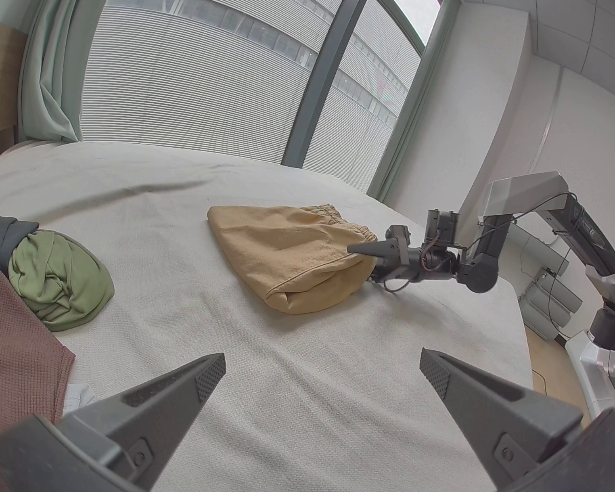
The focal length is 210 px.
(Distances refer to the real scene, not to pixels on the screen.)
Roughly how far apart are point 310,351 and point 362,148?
185.4 centimetres

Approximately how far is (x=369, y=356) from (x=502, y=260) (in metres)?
2.664

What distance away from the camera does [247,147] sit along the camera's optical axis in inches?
47.91

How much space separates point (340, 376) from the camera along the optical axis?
0.190 metres

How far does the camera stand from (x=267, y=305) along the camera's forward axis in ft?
0.801

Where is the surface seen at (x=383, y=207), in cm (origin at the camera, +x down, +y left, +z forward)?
(-22.5, -44.2, 115.7)

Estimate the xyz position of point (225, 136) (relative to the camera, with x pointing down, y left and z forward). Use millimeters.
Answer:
(-633, 478, 1088)

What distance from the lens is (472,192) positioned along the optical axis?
1620mm

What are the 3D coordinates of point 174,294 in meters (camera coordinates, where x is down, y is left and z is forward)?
(0.053, 0.149, 0.209)

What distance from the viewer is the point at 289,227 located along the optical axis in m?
0.328

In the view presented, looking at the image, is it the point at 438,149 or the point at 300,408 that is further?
the point at 438,149

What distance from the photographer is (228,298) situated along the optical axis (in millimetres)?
232

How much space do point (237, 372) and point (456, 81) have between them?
253.4 cm

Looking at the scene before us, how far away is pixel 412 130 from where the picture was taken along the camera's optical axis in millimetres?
1694

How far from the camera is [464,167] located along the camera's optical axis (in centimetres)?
152.3

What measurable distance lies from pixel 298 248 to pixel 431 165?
1.999 m

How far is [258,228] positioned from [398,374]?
0.278 metres

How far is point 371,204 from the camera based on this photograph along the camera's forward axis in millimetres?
1075

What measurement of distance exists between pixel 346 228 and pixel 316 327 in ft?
0.576

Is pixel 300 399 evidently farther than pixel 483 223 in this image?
No

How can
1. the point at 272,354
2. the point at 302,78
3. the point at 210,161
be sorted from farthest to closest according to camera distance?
the point at 302,78 → the point at 210,161 → the point at 272,354

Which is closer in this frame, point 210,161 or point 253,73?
point 210,161

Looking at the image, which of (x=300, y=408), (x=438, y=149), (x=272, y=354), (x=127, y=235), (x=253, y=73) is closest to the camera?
(x=300, y=408)
